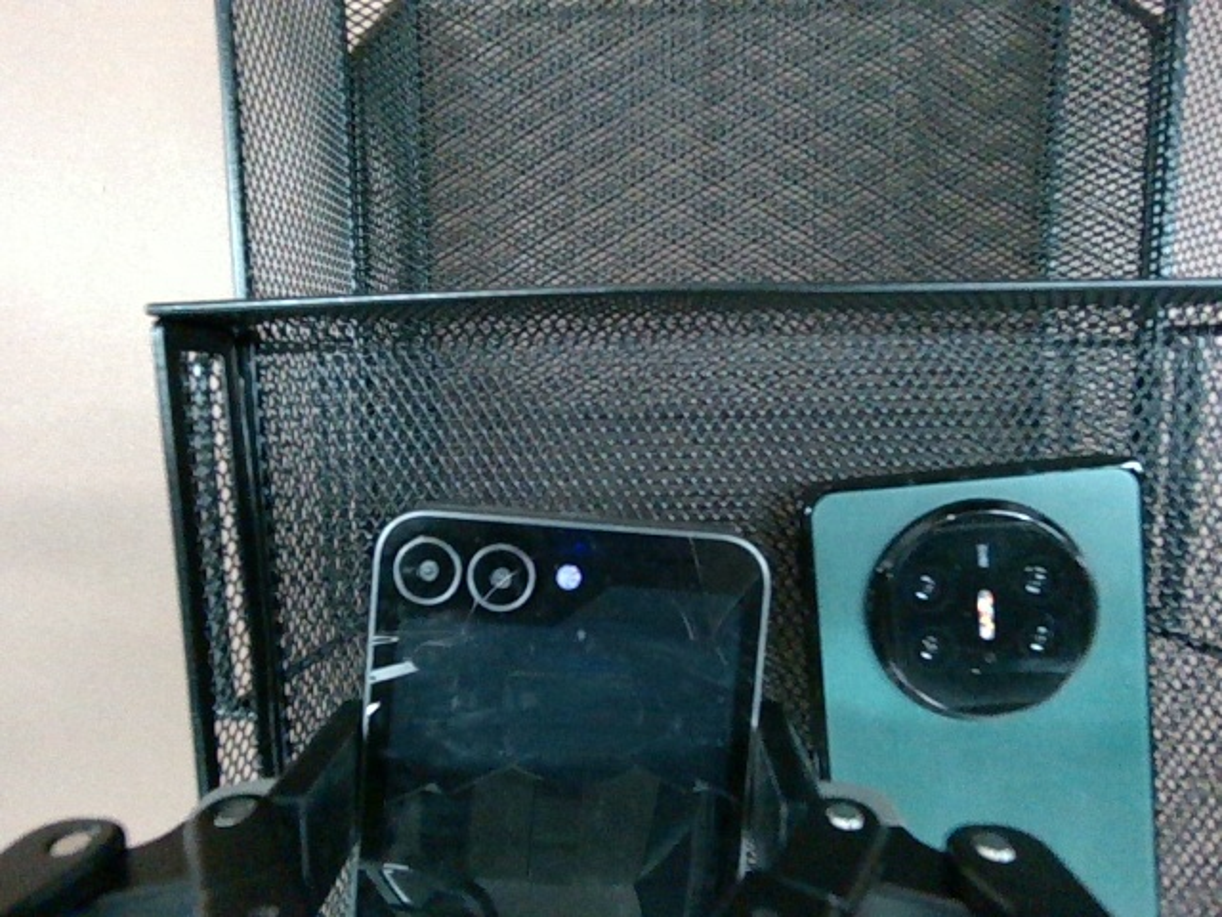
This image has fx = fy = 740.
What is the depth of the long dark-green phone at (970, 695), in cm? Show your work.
Physical size ~ 6.9 cm
Endpoints: (823, 702), (1146, 688)
Apparent size = sqrt((1146 - 823)**2 + (702 - 688)**2) = 323 px
Distance from the camera = focal length * physical size / apparent size = 740 * 6.9 / 323 = 15.8 cm
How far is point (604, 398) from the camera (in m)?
0.291
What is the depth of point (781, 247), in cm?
28.3
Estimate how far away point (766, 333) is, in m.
0.286
